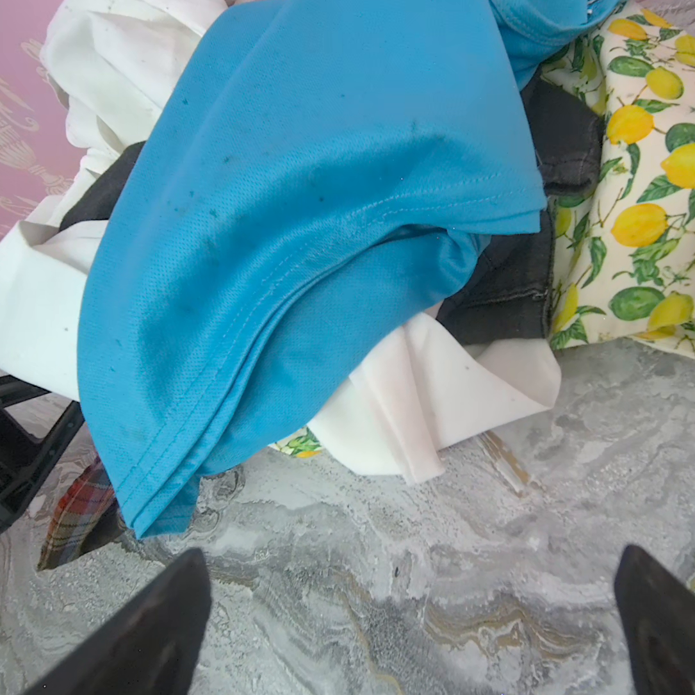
Prompt: Tell me the sideways offset of the white cloth at x=424, y=394 relative to the end effector. Roughly is fine.
Response: 0.01 m right

Prompt: how much left or right till im lined up with the lemon-print cloth at x=663, y=248
Roughly is fine.
Response: 0.13 m right

Prompt: The gripper must shift which way to line up with the blue cloth at x=334, y=165, left or right?
Response: Left

Prompt: To center the gripper's aim on the blue cloth at x=334, y=165, which vertical direction in the camera picture?
Response: Up

Prompt: Is the plaid cloth at x=86, y=523 left or right of the gripper, and by how much? Roughly is fine.
Response: 0.23 m left

